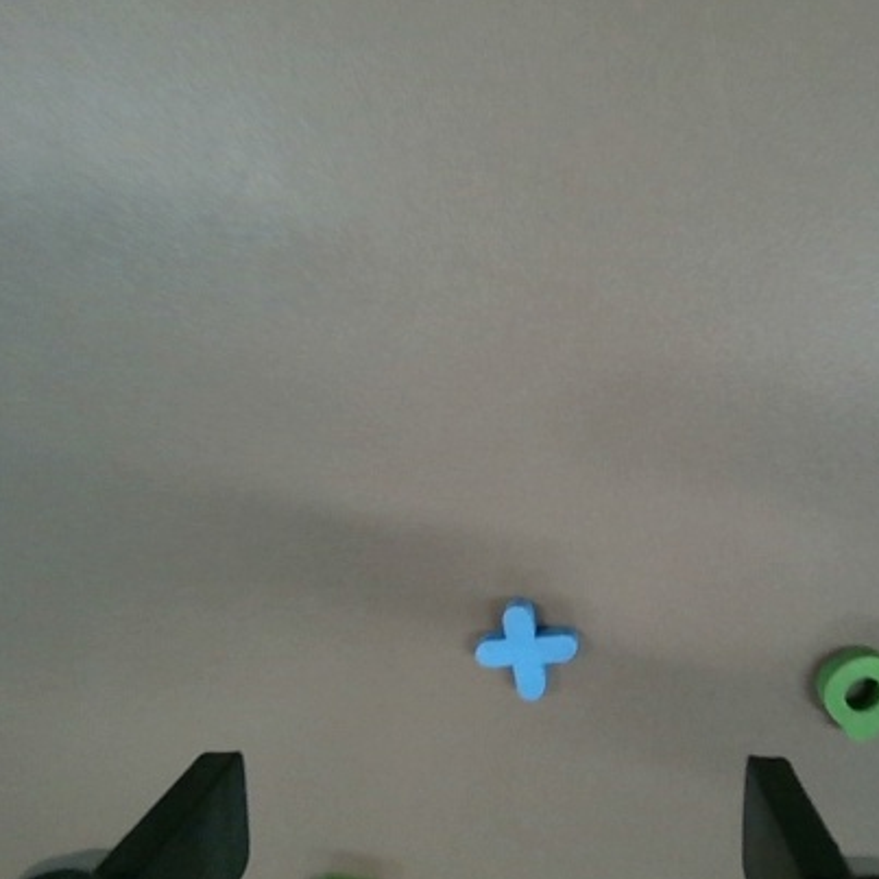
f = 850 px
Can you tell me the distance from the gripper's fingers to the blue cross-shaped letter? Use cm. A rough figure will do.
9 centimeters.
